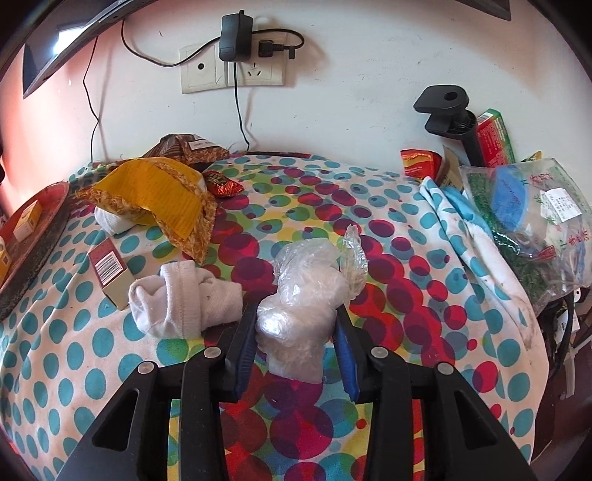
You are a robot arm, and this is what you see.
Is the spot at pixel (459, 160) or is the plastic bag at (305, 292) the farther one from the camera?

The spot at pixel (459, 160).

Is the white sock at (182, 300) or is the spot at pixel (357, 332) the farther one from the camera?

The white sock at (182, 300).

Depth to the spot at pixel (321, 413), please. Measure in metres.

0.104 m.

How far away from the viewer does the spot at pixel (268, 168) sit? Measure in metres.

0.303 m.

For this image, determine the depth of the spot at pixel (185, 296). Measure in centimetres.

12.0 cm.

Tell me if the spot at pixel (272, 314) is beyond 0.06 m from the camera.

Yes.

